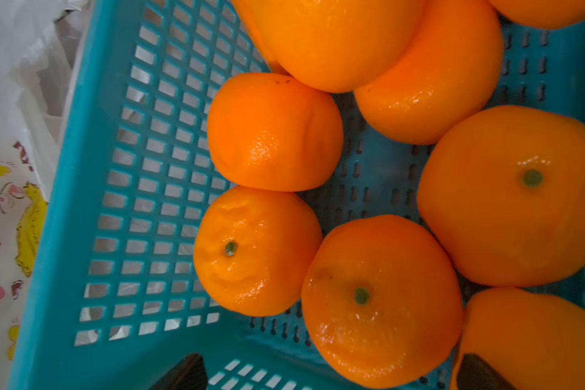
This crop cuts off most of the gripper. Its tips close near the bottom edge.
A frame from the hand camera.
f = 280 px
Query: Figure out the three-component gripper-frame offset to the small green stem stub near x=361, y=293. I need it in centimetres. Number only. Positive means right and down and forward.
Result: 1.2, -0.9, 2.5
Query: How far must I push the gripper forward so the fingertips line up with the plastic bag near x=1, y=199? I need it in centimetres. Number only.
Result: 21.4
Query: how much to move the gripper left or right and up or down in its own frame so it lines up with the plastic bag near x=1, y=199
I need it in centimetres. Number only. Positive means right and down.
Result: -36.5, 3.9
